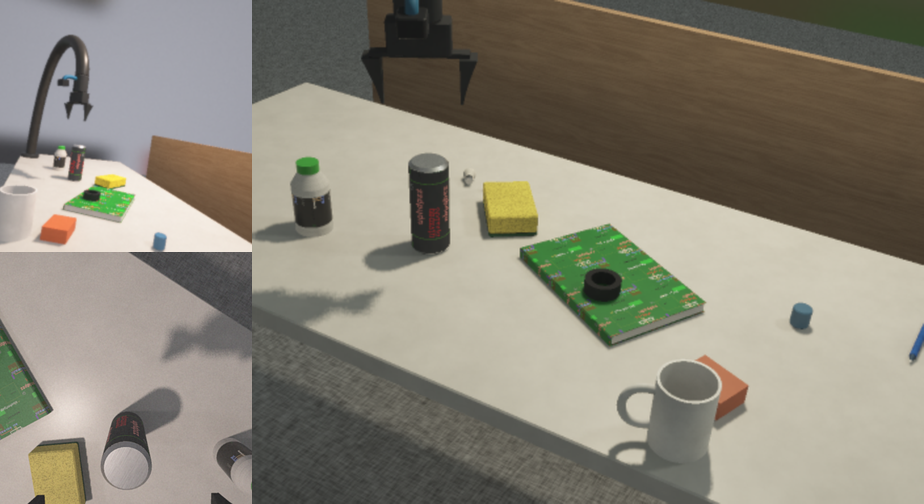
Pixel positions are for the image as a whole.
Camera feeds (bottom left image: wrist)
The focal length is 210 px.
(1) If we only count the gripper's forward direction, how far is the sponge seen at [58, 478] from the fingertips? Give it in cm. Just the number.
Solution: 19.7
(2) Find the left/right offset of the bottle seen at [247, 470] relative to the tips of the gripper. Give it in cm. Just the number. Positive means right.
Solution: +15.2
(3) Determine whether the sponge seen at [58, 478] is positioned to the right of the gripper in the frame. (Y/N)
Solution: N
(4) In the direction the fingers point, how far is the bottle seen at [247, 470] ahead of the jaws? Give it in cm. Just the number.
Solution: 14.4
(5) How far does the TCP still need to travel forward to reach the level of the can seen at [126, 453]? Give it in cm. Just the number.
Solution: 9.4
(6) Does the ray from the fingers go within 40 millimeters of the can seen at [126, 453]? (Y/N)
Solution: Y
